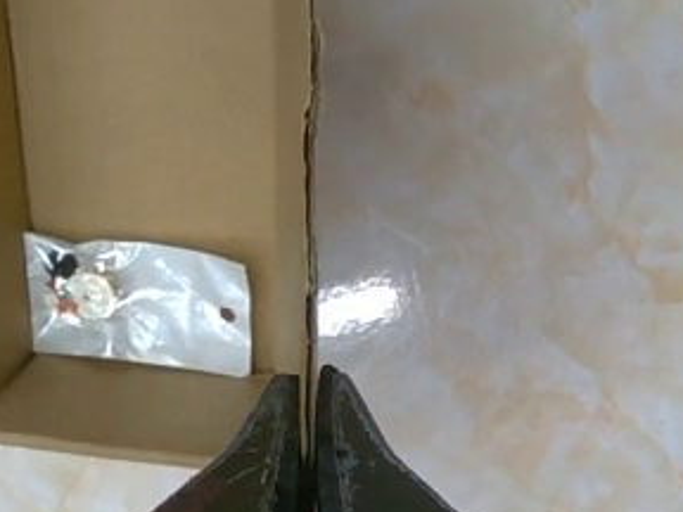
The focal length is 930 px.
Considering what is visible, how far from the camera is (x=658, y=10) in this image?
313mm

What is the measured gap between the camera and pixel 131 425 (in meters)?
0.30

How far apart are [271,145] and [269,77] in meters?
0.02

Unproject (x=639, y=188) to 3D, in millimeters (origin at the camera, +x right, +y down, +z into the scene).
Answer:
(105, -24, 328)

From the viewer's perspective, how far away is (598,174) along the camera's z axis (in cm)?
32.6

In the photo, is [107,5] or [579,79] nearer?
[107,5]

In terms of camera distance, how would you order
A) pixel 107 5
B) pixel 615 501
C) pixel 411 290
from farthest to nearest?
pixel 615 501 > pixel 411 290 > pixel 107 5

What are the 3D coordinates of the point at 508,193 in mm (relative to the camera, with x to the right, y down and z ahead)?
(58, -22, 326)

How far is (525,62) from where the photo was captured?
1.035ft

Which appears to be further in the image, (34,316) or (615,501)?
(615,501)

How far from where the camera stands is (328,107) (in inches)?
12.45

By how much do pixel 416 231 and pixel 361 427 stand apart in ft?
0.70

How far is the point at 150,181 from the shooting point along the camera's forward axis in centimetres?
31.0

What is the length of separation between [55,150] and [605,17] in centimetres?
18.9

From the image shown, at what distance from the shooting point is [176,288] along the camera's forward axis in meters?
0.32

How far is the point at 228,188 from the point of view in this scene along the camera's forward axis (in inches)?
12.15
